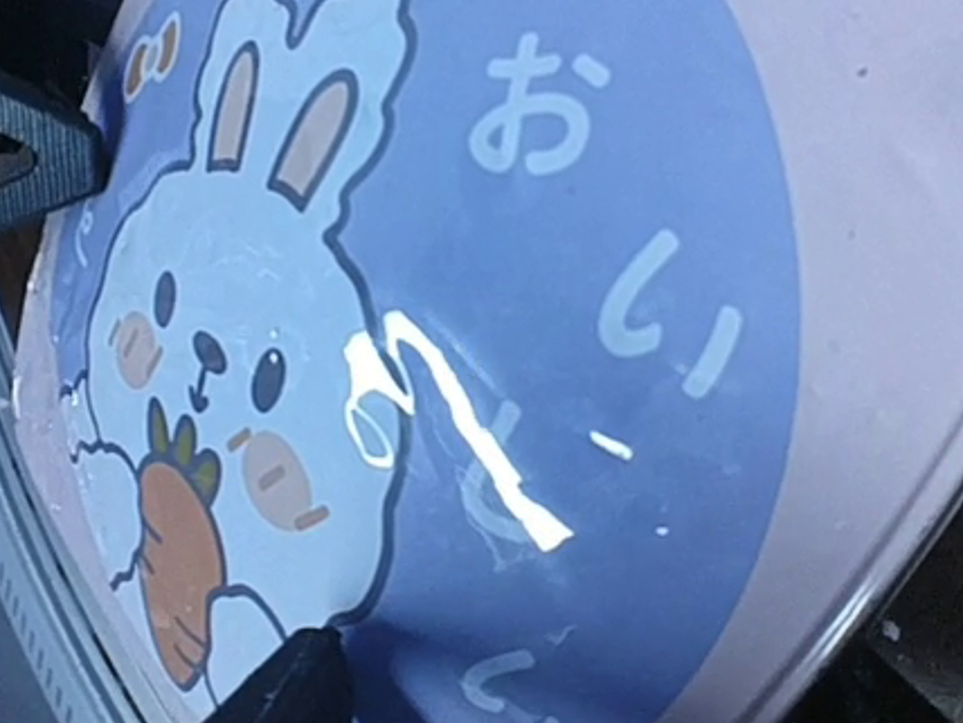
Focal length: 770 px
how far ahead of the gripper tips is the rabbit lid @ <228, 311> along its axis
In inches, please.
1.4 inches.
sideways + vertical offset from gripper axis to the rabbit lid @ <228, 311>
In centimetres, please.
Left 5.3 centimetres and up 3.5 centimetres.
